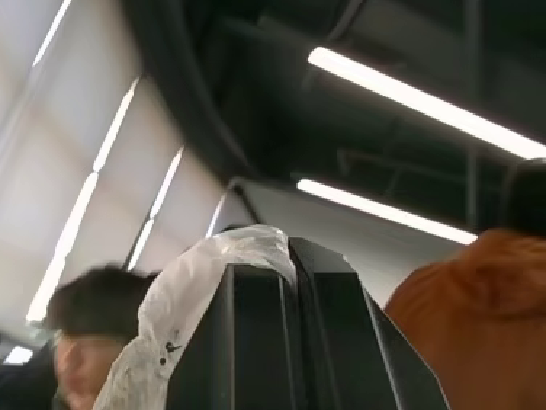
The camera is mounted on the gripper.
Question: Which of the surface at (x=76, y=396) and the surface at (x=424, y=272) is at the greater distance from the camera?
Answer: The surface at (x=424, y=272)

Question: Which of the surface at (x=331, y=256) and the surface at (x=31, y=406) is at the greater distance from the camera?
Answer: The surface at (x=31, y=406)

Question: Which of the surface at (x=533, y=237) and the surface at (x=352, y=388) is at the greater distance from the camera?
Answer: The surface at (x=533, y=237)

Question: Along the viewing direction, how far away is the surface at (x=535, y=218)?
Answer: Approx. 106.0 cm

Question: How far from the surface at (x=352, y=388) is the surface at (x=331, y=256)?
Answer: Approx. 2.8 cm

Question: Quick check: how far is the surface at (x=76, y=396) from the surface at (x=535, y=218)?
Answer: Approx. 84.0 cm

